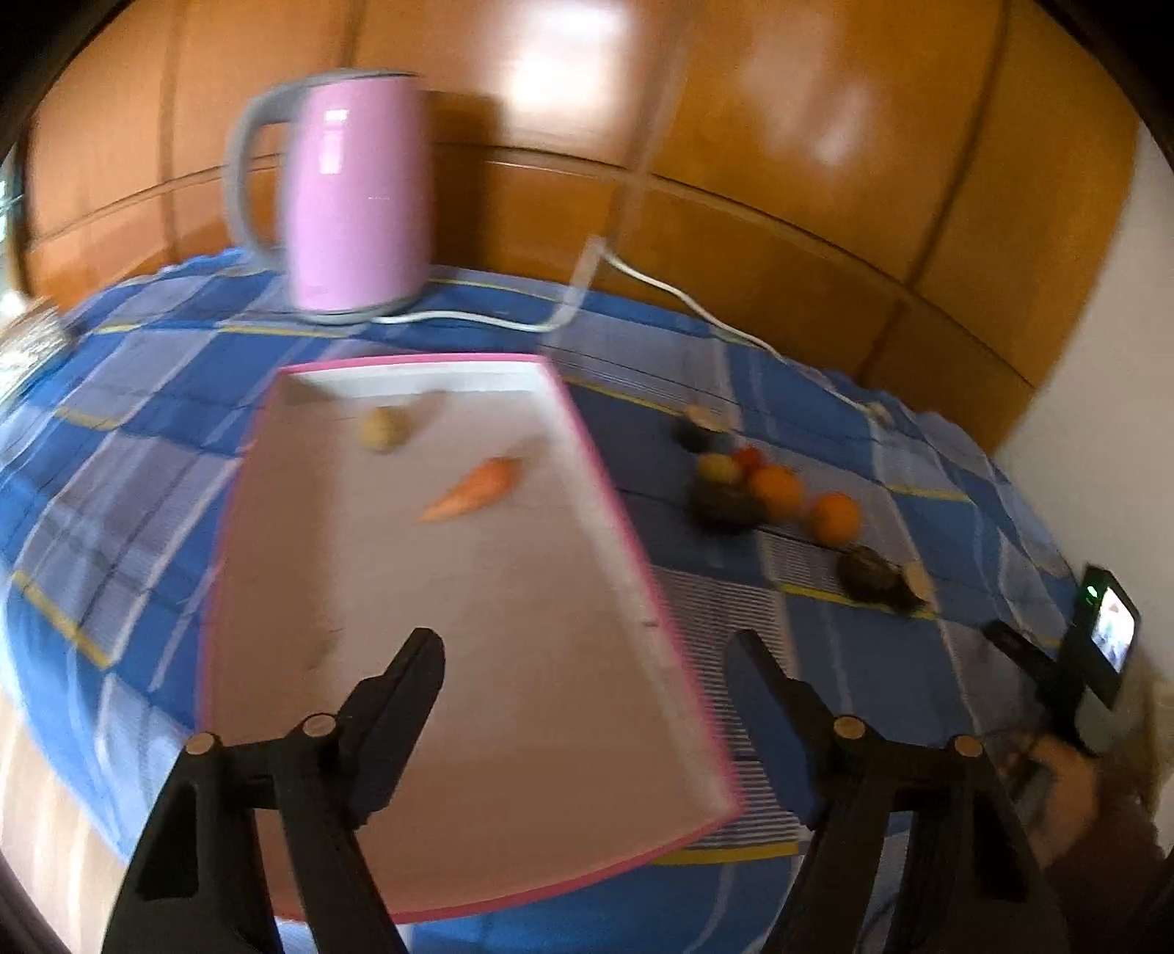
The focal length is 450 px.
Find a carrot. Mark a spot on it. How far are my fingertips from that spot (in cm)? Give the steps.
Where the fingertips would meet: pixel (582, 628), depth ≈ 13.1 cm
Carrot: pixel (495, 475), depth ≈ 23.6 cm
Forward = object depth - fingertip depth = 23.6 - 13.1 = 10.5 cm
Right of the fingertips ≈ -4.6 cm
Down from the fingertips ≈ -5.4 cm
Distance = √(forward² + right² + down²) = √(10.5² + (-4.6)² + (-5.4)²) = 12.7 cm
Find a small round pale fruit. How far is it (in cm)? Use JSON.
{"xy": [385, 428], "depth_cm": 24.0}
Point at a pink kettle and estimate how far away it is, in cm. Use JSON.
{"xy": [356, 177], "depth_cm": 26.1}
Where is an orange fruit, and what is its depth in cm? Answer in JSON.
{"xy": [833, 521], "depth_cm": 28.2}
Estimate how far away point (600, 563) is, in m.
0.233
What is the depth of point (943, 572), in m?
0.317
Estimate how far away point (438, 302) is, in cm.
40.3
